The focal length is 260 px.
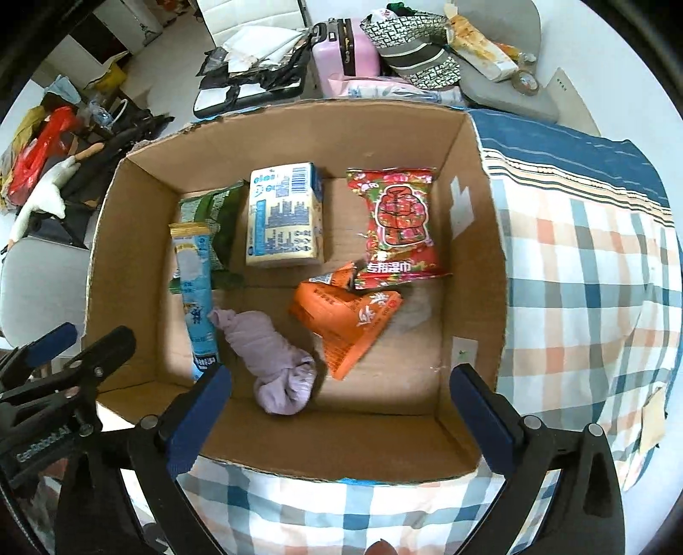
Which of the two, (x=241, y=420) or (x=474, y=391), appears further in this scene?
(x=241, y=420)

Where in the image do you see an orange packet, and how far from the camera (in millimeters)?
(350, 320), 185 millimeters

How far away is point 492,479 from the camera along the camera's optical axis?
200 millimetres

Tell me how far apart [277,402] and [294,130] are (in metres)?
0.219

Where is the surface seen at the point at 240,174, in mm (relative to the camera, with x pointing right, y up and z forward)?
(-103, 121, 243)

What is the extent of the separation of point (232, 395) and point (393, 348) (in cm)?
16.6

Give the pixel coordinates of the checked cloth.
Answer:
(589, 273)

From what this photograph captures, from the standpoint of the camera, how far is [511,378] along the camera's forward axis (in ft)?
0.693

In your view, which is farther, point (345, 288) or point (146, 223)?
point (146, 223)

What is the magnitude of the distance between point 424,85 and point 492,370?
3.008 feet

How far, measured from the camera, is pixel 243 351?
21.1 centimetres

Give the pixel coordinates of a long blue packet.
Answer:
(194, 290)

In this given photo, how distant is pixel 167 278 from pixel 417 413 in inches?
11.96

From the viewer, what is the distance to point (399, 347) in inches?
8.90

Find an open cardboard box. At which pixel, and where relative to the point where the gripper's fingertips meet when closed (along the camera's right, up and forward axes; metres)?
[477, 238], offset (0.092, 0.071, 0.028)

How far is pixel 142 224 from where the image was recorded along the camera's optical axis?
0.226 meters

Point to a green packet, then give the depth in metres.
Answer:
(221, 213), 0.230 metres

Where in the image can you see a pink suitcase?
[345, 51]

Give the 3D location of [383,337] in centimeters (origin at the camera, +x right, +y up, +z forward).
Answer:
(3.9, -4.3, 22.9)

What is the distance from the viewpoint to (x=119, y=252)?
0.645 ft

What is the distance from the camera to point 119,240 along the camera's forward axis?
0.195 m

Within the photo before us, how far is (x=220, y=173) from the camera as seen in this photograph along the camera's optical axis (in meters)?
0.239

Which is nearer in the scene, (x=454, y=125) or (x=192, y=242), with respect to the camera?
(x=454, y=125)
